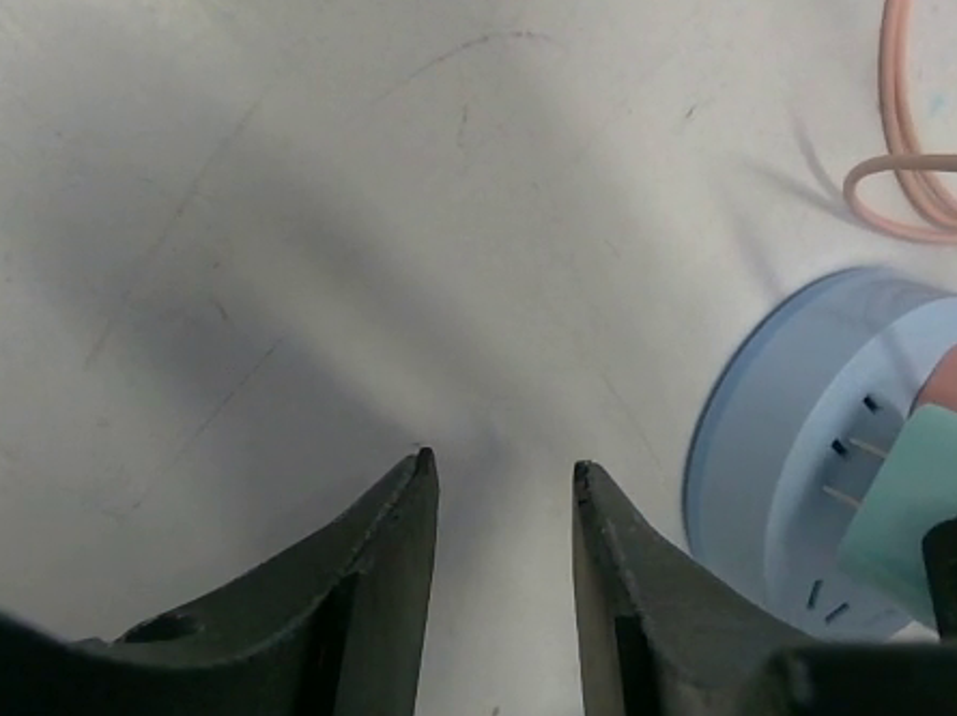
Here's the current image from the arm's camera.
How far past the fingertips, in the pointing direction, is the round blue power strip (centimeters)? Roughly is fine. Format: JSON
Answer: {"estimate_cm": 4}
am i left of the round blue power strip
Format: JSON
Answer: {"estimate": true}
